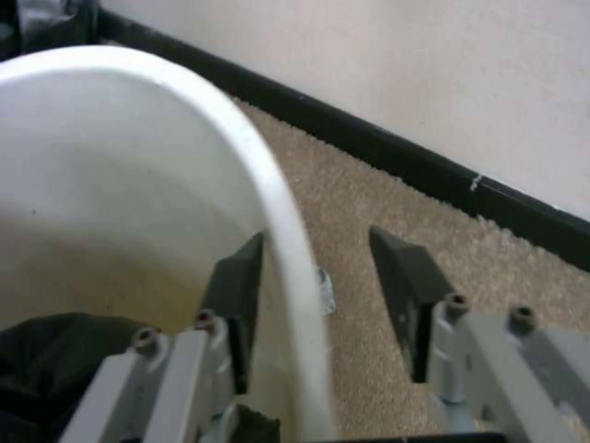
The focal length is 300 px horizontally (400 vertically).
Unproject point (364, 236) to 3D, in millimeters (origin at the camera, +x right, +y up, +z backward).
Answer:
(90, -12, -389)

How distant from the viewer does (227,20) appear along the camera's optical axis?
411 millimetres

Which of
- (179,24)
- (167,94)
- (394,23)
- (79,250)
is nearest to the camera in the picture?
(167,94)

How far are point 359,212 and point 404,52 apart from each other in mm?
153

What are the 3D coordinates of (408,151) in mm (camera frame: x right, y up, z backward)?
(150, 73, -394)

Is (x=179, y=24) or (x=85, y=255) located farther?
(x=179, y=24)

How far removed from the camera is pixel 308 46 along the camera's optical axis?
375mm

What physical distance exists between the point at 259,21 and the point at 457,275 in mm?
342

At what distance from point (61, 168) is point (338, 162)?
0.322 m

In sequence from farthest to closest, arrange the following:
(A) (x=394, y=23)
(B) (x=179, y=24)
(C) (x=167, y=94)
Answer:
(B) (x=179, y=24) > (A) (x=394, y=23) > (C) (x=167, y=94)

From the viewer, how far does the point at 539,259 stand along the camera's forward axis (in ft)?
1.173

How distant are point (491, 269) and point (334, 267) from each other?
0.187 metres

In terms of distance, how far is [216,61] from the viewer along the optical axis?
470 millimetres

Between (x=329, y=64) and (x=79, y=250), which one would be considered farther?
(x=329, y=64)

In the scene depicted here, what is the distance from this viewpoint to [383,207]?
0.399 metres

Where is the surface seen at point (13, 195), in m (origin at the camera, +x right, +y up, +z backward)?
(-0.170, 0.013, -0.180)

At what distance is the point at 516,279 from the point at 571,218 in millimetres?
82

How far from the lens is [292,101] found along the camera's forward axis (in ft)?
1.431

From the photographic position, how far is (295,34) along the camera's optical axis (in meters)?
0.371

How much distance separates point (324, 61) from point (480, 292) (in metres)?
0.279

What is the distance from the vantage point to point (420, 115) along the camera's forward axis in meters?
0.365

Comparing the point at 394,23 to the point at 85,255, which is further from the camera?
the point at 394,23

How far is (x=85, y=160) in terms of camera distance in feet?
0.585
